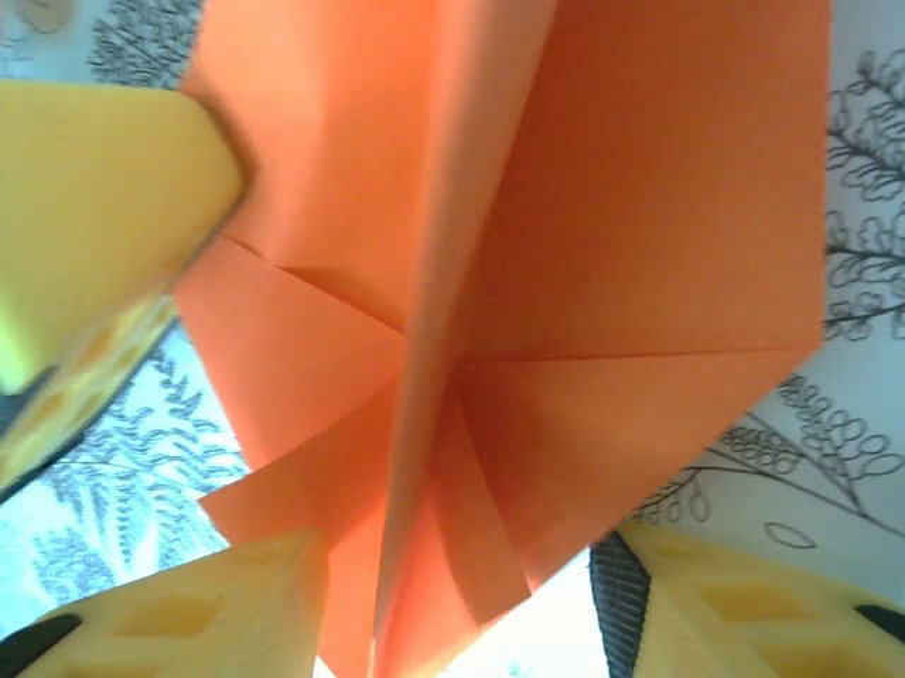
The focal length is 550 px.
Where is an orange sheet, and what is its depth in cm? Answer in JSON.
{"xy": [514, 264], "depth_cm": 8.1}
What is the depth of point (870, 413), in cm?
7.2
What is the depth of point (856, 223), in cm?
6.8
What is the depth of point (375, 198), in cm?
8.1
